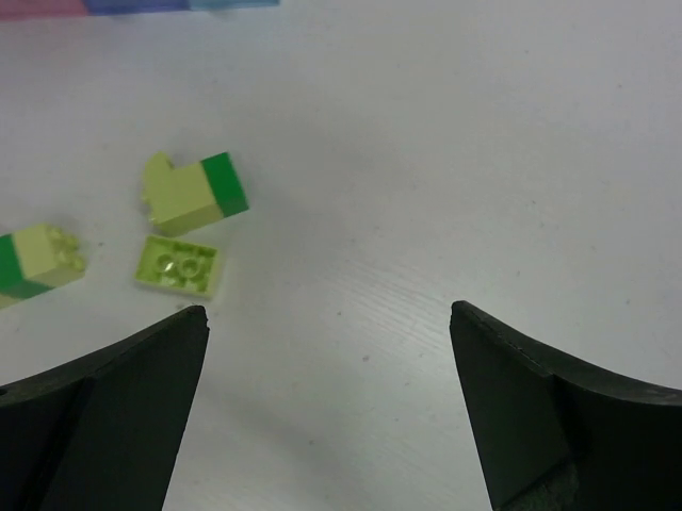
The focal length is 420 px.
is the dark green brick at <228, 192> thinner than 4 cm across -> Yes
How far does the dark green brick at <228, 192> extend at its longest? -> Estimated 4.0 cm.
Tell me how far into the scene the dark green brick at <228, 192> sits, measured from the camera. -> 27.1 cm or so.
